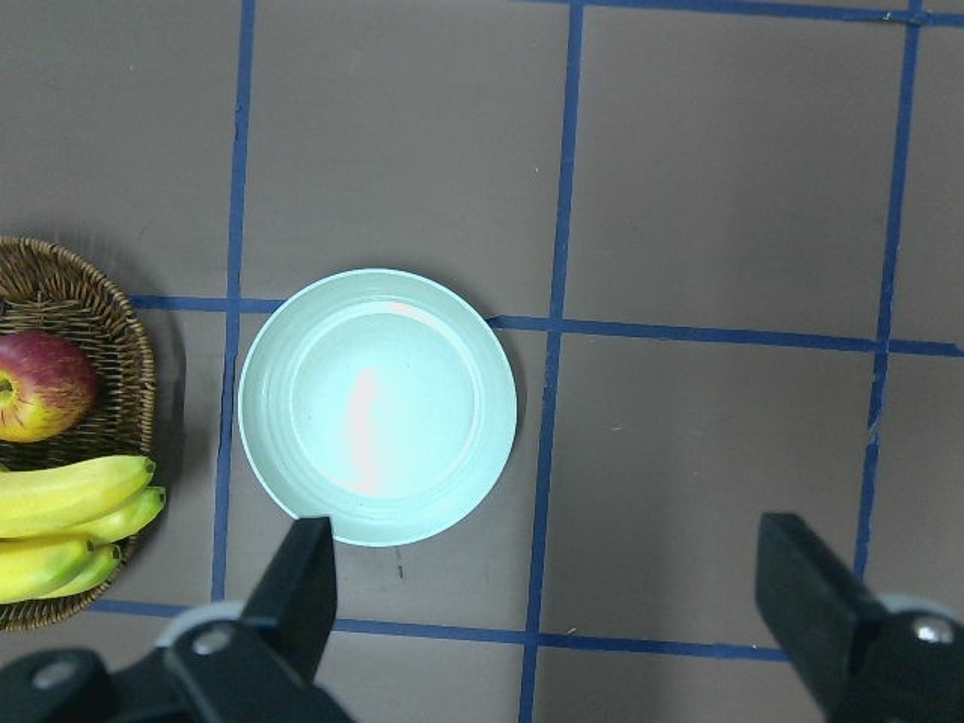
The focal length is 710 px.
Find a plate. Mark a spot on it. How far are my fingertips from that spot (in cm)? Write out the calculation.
Where the fingertips would meet: pixel (544, 530), depth ≈ 15.9 cm
Plate: pixel (377, 392), depth ≈ 51.9 cm
Forward = object depth - fingertip depth = 51.9 - 15.9 = 36.0 cm
Right of the fingertips ≈ -9.7 cm
Down from the fingertips ≈ -1.4 cm
Total distance = √(forward² + right² + down²) = √(36.0² + (-9.7)² + (-1.4)²) = 37.3 cm
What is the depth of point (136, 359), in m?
0.504
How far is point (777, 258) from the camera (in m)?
0.515
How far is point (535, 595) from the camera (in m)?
0.531
